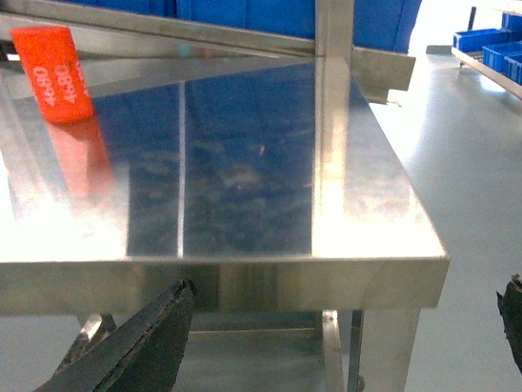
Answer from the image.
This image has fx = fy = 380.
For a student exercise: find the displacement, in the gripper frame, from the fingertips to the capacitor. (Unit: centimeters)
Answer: Left by 24.9 cm; up by 0.9 cm; forward by 29.0 cm
